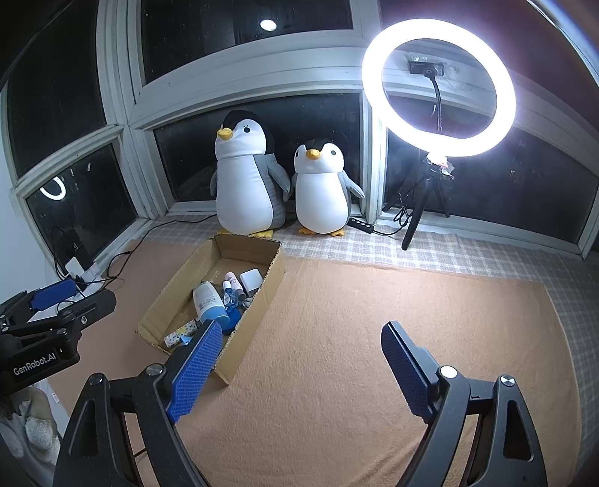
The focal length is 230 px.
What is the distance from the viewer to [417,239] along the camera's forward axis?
49.5 cm

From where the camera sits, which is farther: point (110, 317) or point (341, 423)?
point (110, 317)

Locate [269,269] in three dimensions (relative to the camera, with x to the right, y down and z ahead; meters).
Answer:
(-0.049, 0.014, 0.367)

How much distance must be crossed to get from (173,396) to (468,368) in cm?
37.1

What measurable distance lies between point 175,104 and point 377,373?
0.73m

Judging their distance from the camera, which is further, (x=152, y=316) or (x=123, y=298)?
(x=123, y=298)

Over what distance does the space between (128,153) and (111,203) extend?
176 millimetres

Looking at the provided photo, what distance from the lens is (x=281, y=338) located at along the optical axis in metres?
0.34

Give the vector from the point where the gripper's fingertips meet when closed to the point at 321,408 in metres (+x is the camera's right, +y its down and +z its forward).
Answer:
(0.026, 0.153, 0.124)

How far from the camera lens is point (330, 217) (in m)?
0.49

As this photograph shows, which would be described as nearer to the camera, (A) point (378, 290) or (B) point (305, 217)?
(A) point (378, 290)

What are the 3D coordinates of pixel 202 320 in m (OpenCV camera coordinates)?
(-0.149, 0.090, 0.319)

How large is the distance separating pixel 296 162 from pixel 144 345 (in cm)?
47.4

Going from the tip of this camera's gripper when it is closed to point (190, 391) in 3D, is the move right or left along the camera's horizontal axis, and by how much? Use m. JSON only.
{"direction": "left", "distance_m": 0.044}

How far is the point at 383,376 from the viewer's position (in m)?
0.28

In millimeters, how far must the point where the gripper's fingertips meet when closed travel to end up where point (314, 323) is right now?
236

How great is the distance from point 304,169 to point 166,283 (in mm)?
390

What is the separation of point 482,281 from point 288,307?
0.40 meters

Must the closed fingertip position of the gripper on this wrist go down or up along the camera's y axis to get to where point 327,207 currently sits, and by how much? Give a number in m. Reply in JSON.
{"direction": "up", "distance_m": 0.147}

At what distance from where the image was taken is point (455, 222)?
509 millimetres

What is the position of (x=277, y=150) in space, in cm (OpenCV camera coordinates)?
(-5.8, -28.0, 54.4)

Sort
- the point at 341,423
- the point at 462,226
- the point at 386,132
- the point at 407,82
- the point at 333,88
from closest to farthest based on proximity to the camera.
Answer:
the point at 341,423 < the point at 407,82 < the point at 333,88 < the point at 386,132 < the point at 462,226

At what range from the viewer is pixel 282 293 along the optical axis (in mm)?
410

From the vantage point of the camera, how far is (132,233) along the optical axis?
2.101 feet

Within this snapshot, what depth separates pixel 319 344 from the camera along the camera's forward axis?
1.071 ft

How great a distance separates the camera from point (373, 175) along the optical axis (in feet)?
1.55

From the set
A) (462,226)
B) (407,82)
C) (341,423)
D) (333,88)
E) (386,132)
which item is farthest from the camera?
(462,226)
